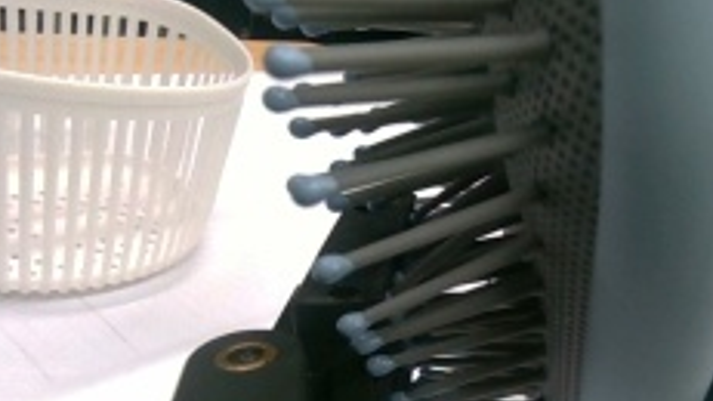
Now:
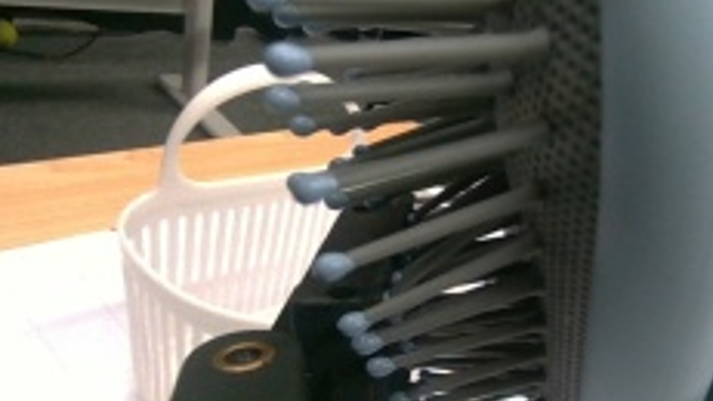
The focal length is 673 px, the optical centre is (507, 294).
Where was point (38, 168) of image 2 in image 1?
out of view
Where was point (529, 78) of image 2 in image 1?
on the gripper
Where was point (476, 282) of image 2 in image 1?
moved
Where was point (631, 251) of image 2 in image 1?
on the gripper
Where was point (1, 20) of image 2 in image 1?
out of view
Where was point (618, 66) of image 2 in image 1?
on the gripper
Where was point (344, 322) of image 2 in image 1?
on the gripper
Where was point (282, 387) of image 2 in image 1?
on the gripper
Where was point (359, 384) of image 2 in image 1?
on the gripper
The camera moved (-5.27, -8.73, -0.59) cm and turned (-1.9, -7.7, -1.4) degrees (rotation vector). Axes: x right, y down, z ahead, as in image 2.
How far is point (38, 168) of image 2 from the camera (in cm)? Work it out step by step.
Same point in image 1: out of view, so can't triangulate
Depth ≈ 40.8 cm
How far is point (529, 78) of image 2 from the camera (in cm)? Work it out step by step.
Same point in image 1: it moves with the camera, so can't triangulate
Depth ≈ 6.8 cm
